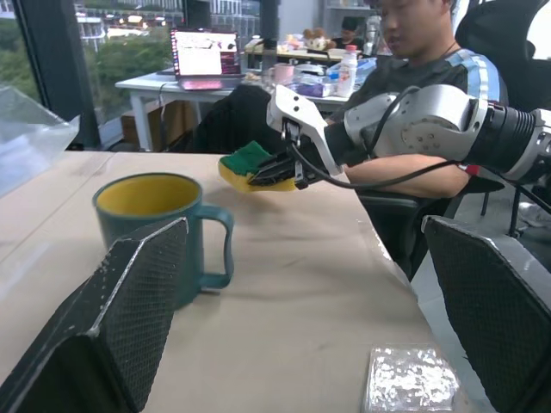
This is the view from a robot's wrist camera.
**Which is closest to the camera between the sponge @ column 250, row 164 and the spot at pixel column 194, row 230?**
the spot at pixel column 194, row 230

**For the spot at pixel column 476, row 344 and the spot at pixel column 95, row 168, whose distance to the camera is larger?**
the spot at pixel column 95, row 168

**Which is the far one, the spot at pixel column 450, row 220 or the spot at pixel column 316, row 225?**
the spot at pixel column 316, row 225

**From this vantage point, how far off is the spot at pixel column 400, row 328?**
273 millimeters

